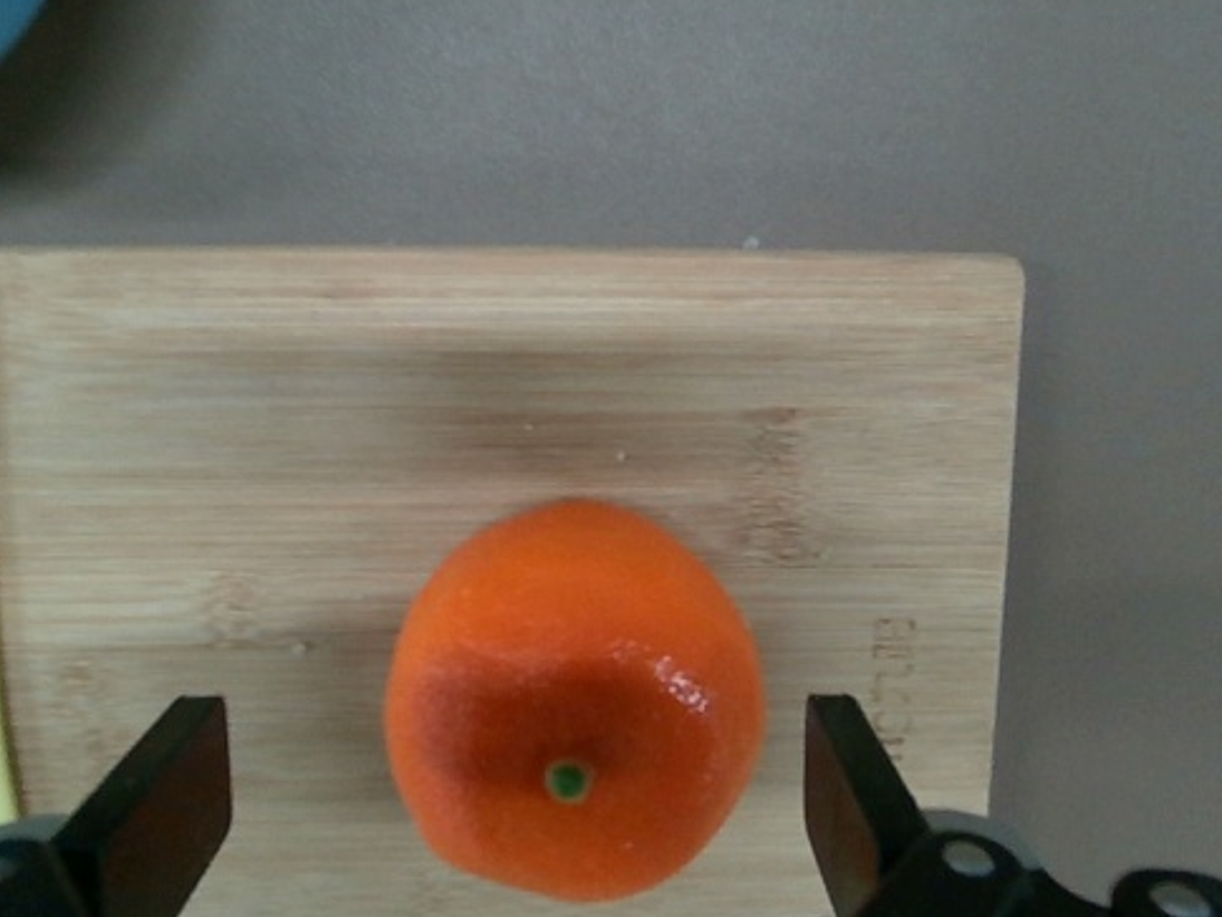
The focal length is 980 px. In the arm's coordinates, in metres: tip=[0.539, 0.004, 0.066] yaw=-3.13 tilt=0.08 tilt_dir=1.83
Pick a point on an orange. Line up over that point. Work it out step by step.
Orange: pixel (576, 683)
Where the gripper would land: (520, 705)
Offset right in the picture ≈ 0.009 m
Offset up in the picture ≈ 0.004 m
Picture right, in the arm's axes = (cos(yaw), sin(yaw)) = (cos(-3.13), sin(-3.13)) = (-1.000, -0.012)
Picture up, in the arm's axes = (-sin(yaw), cos(yaw)) = (0.012, -1.000)
Move = offset right × picture right + offset up × picture up = 0.009 × (-1.000, -0.012) + 0.004 × (0.012, -1.000) = (-0.009, -0.004) m
New position = tip + move = (0.539, 0.004) + (-0.009, -0.004) = (0.530, 0.000) m
Distance to move = √((-0.009)² + (-0.004)²) = 0.010 m
Lined up before the move (within 0.02 m)? 0.010 < 0.02, so yes
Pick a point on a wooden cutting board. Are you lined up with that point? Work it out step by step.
Wooden cutting board: pixel (251, 443)
Where the gripper would land: (520, 705)
Offset right in the picture ≈ -0.061 m
Offset up in the picture ≈ 0.034 m
Picture right, in the arm's axes = (cos(yaw), sin(yaw)) = (cos(-3.13), sin(-3.13)) = (-1.000, -0.012)
Picture up, in the arm's axes = (-sin(yaw), cos(yaw)) = (0.012, -1.000)
Move = offset right × picture right + offset up × picture up = -0.061 × (-1.000, -0.012) + 0.034 × (0.012, -1.000) = (0.061, -0.033) m
New position = tip + move = (0.539, 0.004) + (0.061, -0.033) = (0.600, -0.029) m
Distance to move = √(0.061² + (-0.033)²) = 0.069 m
Lined up (within 0.02 m)? 0.069 ≥ 0.02, so no
